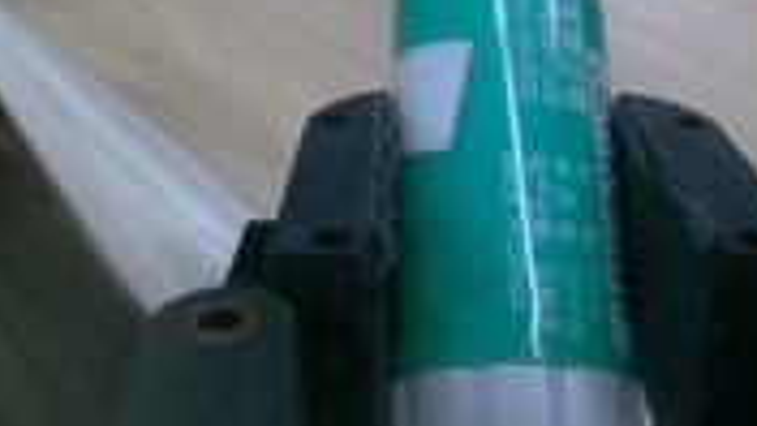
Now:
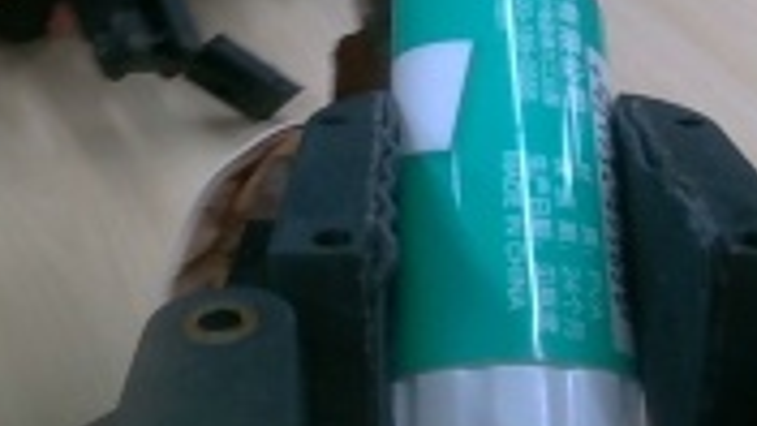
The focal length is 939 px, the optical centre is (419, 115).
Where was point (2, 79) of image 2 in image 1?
out of view
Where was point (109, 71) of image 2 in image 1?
out of view
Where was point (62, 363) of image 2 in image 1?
out of view
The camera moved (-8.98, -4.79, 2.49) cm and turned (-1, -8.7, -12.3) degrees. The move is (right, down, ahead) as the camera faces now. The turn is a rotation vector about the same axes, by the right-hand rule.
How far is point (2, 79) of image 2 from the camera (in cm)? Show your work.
In image 1: out of view, so can't triangulate
Estimated depth: about 40.0 cm
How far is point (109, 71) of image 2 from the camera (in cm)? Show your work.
In image 1: out of view, so can't triangulate
Estimated depth: about 32.4 cm
